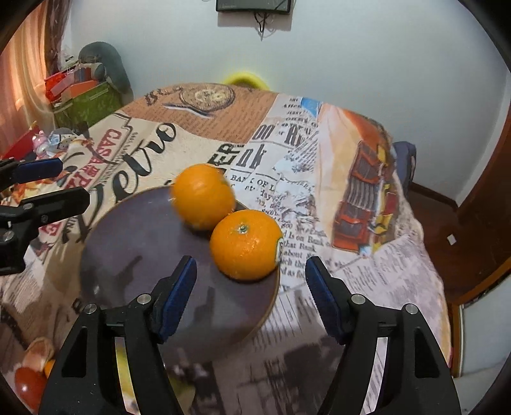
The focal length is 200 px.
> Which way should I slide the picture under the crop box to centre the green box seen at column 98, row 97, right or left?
Right.
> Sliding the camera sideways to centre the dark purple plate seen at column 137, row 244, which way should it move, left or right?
Left.
